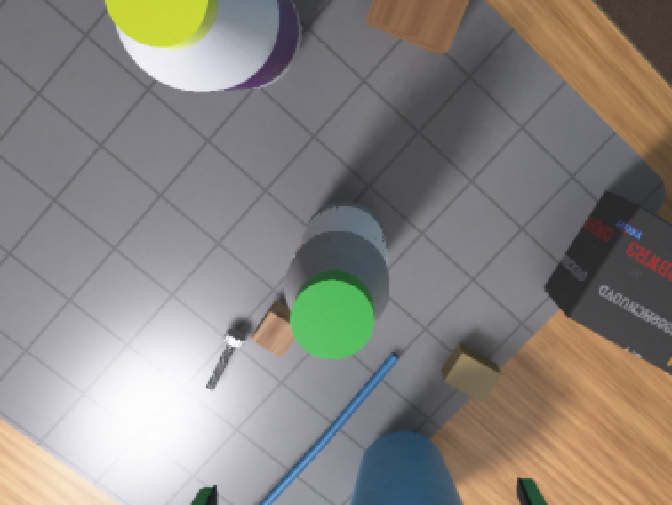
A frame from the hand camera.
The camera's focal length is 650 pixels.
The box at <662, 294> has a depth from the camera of 305 mm.
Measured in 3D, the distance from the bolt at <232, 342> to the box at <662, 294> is 222 mm.
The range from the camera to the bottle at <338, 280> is 234 mm.
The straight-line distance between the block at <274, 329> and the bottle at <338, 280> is 124 mm.
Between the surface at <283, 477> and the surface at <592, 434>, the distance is 182 mm.
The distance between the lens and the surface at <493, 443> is 381 mm.
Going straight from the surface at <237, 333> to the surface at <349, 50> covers 163 mm.
